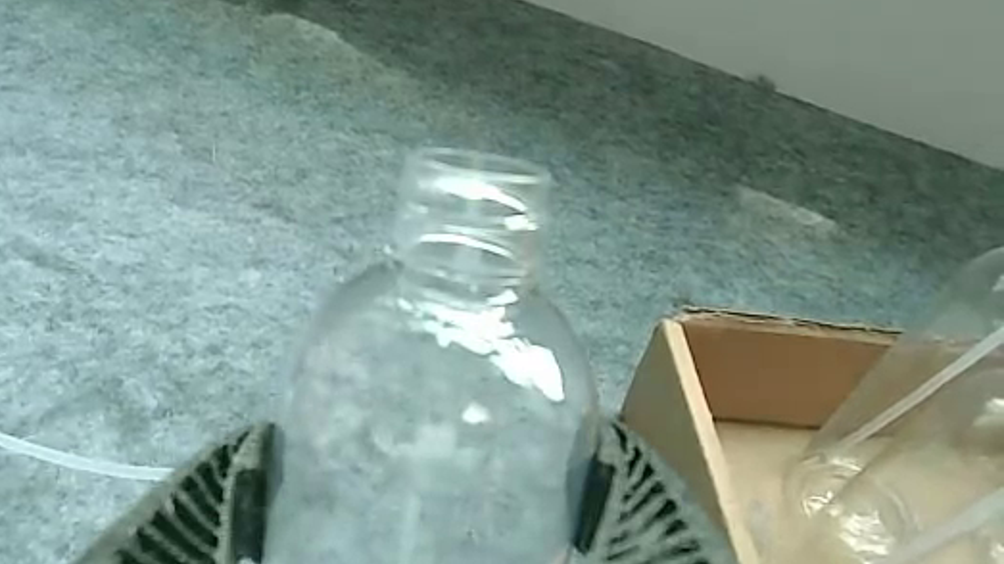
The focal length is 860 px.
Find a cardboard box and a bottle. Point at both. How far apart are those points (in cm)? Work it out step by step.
Cardboard box: pixel (732, 390), depth ≈ 25.5 cm
Bottle: pixel (442, 411), depth ≈ 11.5 cm
Difference across the image ≈ 9.1 cm
Depth difference = 25.5 − 11.5 = 14.0 cm
Distance = √(difference across the image² + depth difference²) = √(9.1² + 14.0²) = 16.7 cm
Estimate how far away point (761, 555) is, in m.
0.234
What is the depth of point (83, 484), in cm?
21.9
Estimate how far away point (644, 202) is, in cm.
34.4
